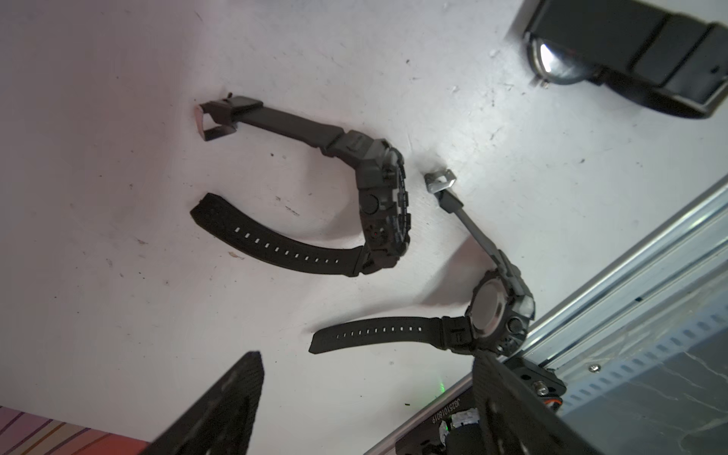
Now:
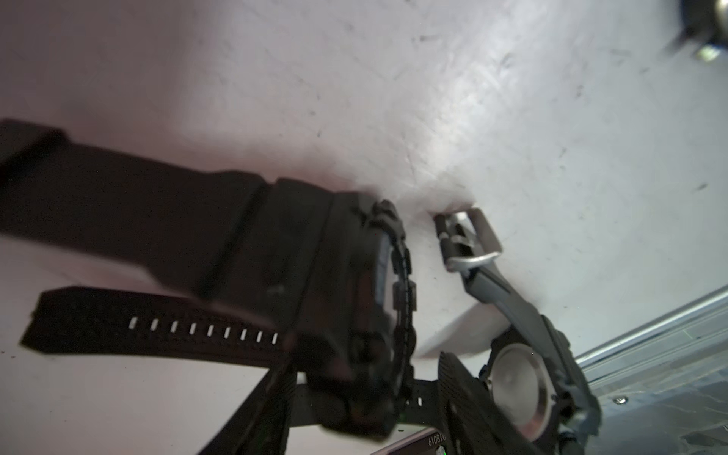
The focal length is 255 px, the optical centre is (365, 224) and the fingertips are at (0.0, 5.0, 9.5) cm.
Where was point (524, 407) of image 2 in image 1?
[487, 320]
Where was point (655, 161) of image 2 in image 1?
[547, 143]
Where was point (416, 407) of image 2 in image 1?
[417, 331]
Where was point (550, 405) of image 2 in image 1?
[503, 307]
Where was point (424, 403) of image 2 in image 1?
[423, 330]
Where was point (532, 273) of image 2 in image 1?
[492, 223]
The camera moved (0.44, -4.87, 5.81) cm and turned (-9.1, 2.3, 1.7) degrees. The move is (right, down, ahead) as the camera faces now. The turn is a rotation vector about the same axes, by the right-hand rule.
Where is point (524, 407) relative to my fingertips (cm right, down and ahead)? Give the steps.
Same point in image 1: (487, 320)
Lens distortion: small
Corrected for the turn = (487, 320) rotated by (9.1, -2.3, -1.7) degrees = (472, 272)
Shift in y = 272 - 407 = -135 px
Pixels from centre = 272 - 224 = 48 px
Depth = (focal length · move down - pixels from centre · move ahead) / shift = (255 · (-4.87) - 48 · 5.81) / (-135) = (-1241.85 - 278.88) / (-135) = -1520.73 / (-135) = 11.3 cm
Right of the camera ≈ 7.1 cm
Down from the camera ≈ 7.6 cm
Offset = (right, down, depth) - fingertips = (7.1, 7.6, 11.3) - (0.0, 5.0, 9.5) = (7.1, 2.6, 1.8) cm
Would closing now pinch that exact spot? no
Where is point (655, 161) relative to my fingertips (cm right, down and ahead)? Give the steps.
Same point in image 1: (547, 143)
Lens distortion: small
Corrected for the turn = (547, 143) rotated by (9.1, -2.3, -1.7) degrees = (540, 93)
Shift in x = 540 - 655 = -115 px
Pixels from centre = 540 - 365 = 175 px
Depth = (focal length · move right - pixels from centre · move ahead) / shift = (255 · 0.44 - 175 · 5.81) / (-115) = (112.2 - 1016.75) / (-115) = -904.55 / (-115) = 7.9 cm
Right of the camera ≈ 9.0 cm
Down from the camera ≈ -1.8 cm
Offset = (right, down, depth) - fingertips = (9.0, -1.8, 7.9) - (0.0, 5.0, 9.5) = (9.0, -6.8, -1.6) cm
Would closing now pinch that exact spot? no
